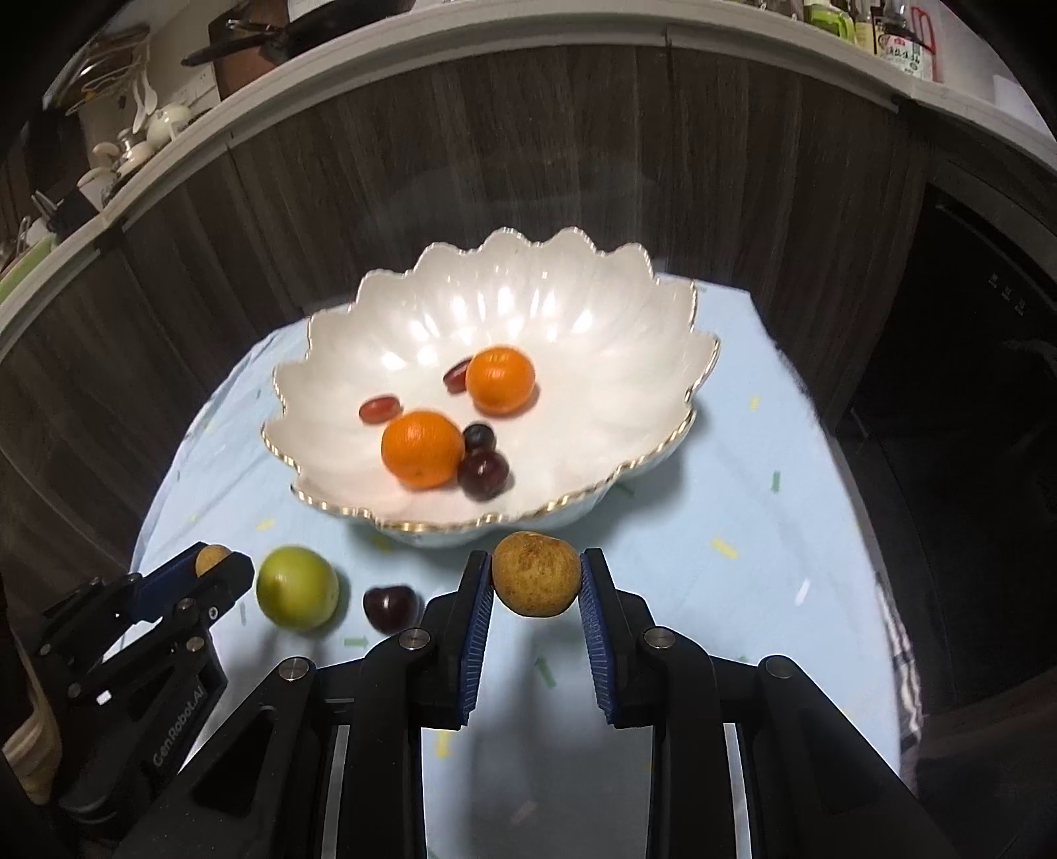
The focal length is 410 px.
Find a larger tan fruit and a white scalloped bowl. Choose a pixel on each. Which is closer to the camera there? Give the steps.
Larger tan fruit: pixel (536, 573), depth: about 10.6 cm
White scalloped bowl: pixel (595, 331), depth: about 30.4 cm
Comparison: 10.6 < 30.4
Answer: larger tan fruit
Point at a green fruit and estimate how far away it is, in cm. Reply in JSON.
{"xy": [298, 587], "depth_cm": 17.5}
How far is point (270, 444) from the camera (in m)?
0.20
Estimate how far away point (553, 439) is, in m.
0.26
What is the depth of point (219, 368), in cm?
66.3
